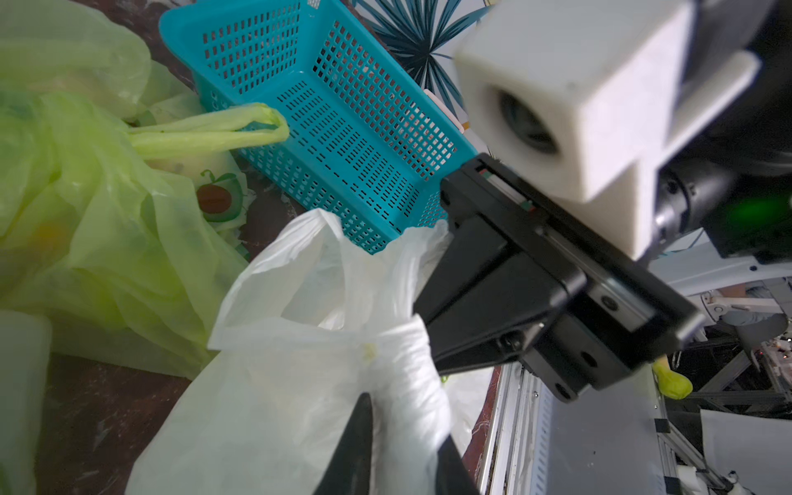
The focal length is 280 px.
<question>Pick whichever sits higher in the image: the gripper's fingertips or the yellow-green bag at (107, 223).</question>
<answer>The yellow-green bag at (107, 223)</answer>
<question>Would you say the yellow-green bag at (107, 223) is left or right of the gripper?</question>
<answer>Left</answer>
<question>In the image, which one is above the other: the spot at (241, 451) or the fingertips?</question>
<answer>The fingertips</answer>
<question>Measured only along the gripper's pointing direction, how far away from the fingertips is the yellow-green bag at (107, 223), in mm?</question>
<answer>73 mm</answer>
